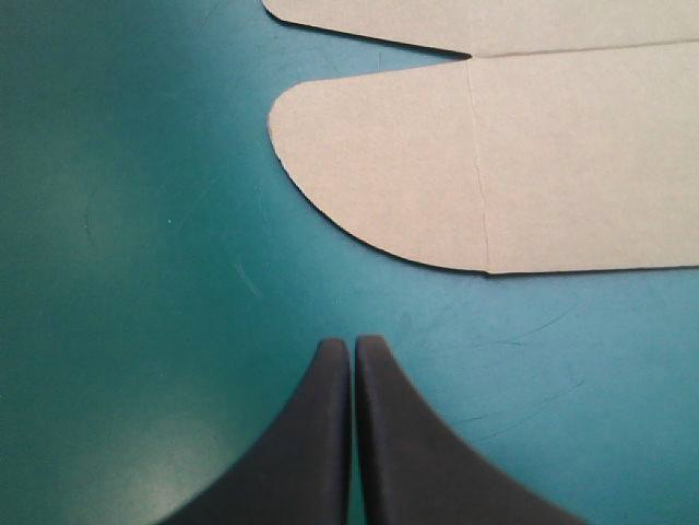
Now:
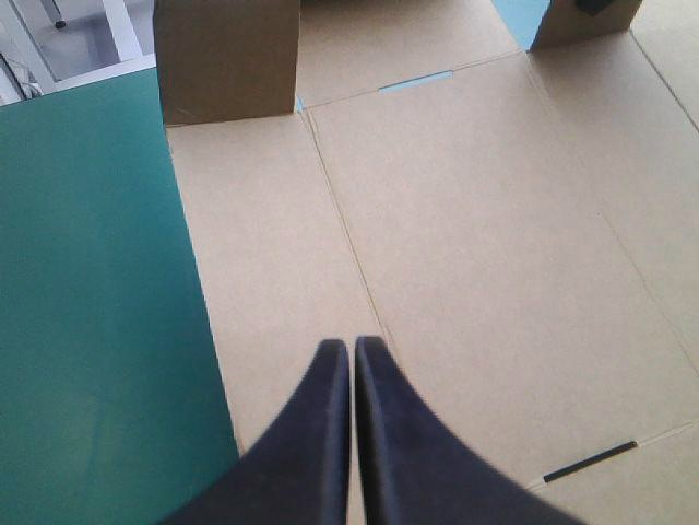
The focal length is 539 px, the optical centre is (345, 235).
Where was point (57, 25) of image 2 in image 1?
out of view
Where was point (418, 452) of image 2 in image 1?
on the gripper
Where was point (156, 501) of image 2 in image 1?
[45, 237]
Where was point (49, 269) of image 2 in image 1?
out of view
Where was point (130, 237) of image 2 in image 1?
out of view
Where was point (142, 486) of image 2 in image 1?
[23, 217]
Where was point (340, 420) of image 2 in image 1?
on the gripper
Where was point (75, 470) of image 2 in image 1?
out of view
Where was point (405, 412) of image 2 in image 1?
on the gripper
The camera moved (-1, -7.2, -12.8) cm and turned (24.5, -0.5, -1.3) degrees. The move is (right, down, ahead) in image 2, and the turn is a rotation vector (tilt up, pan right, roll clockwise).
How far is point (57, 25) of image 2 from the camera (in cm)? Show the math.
Match in image 1: out of view, so can't triangulate
Estimated depth ≈ 210.7 cm
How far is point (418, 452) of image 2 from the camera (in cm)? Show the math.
Match in image 1: it moves with the camera, so can't triangulate
Estimated depth ≈ 7.3 cm
